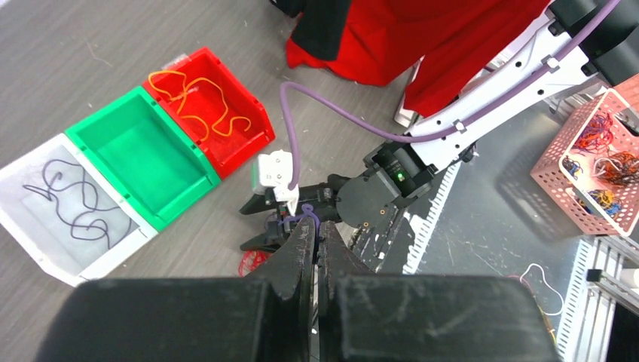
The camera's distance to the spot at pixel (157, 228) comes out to 48 cm.
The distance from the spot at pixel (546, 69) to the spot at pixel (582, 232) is 64 cm.
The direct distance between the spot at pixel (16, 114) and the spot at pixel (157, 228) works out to 29 cm.
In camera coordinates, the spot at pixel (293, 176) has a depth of 35 cm.
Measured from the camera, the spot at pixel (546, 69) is 30 cm away.
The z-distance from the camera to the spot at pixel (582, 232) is 74 cm.
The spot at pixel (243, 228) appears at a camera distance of 55 cm.
